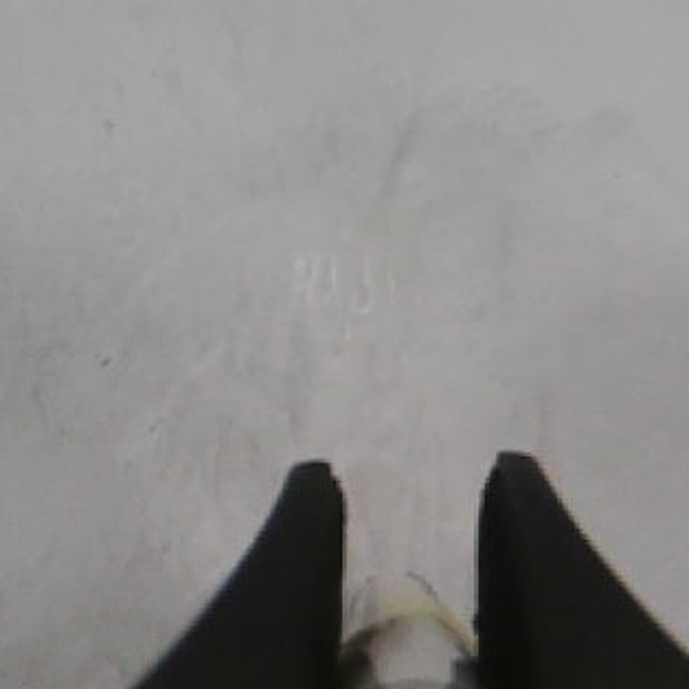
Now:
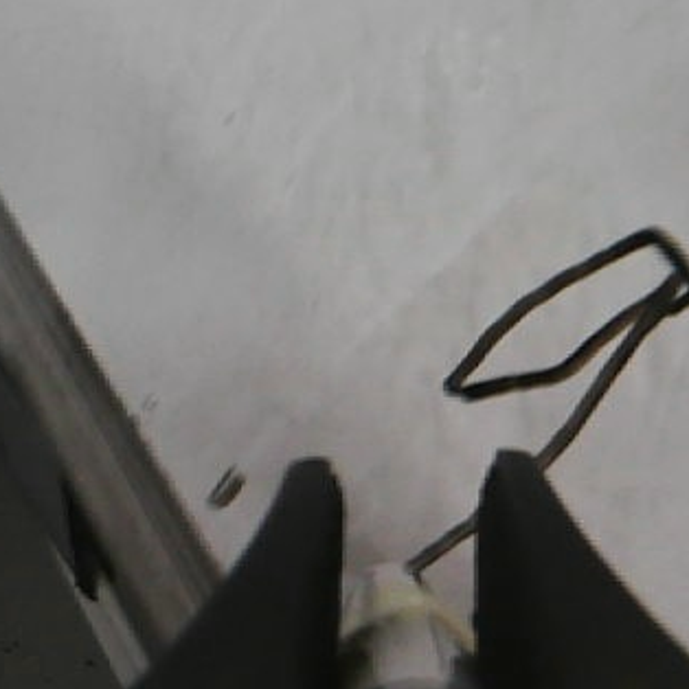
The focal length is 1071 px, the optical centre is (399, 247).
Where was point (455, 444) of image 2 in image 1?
out of view
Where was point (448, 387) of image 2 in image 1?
hidden
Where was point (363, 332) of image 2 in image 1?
[207, 581]
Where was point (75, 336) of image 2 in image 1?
out of view
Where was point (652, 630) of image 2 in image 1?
on the gripper
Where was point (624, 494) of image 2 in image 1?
out of view
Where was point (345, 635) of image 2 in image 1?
on the gripper
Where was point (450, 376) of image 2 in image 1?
hidden
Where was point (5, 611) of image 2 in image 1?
out of view
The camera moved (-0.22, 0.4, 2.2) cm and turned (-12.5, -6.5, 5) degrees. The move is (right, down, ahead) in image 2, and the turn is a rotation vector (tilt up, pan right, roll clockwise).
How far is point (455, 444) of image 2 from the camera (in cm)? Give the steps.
In image 1: out of view, so can't triangulate
Depth by eye ≈ 20.3 cm
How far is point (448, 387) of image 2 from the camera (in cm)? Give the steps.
In image 1: hidden, so can't triangulate
Depth by eye ≈ 20.5 cm
